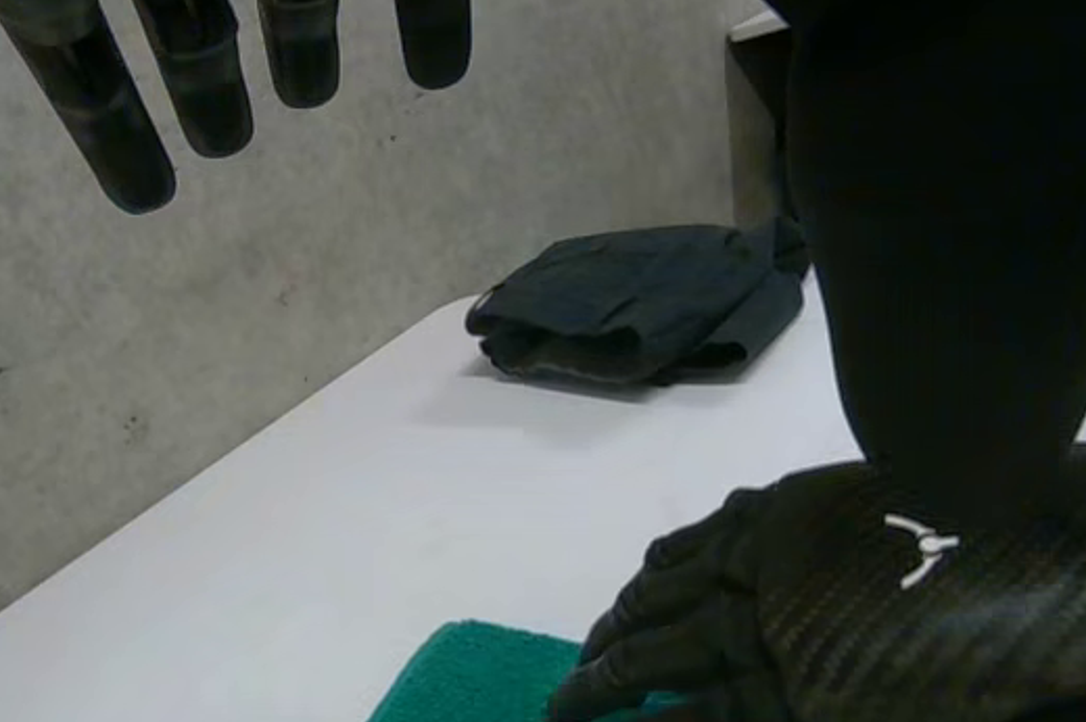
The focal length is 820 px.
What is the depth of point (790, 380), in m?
0.560
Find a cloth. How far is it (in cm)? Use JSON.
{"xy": [663, 305], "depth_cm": 59.9}
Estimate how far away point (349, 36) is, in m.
0.913
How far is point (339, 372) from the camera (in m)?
0.912
